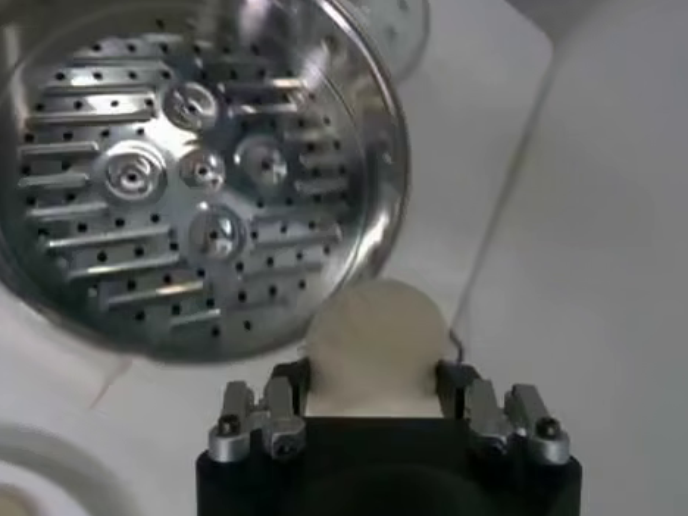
Seen from the camera, the surface at (262,131) lies at a depth of 408 millimeters.
Out of the surface at (618,284) and the surface at (597,209), closest to the camera is the surface at (618,284).
Relative to the camera, the surface at (193,307) sits at a depth of 365 millimeters.
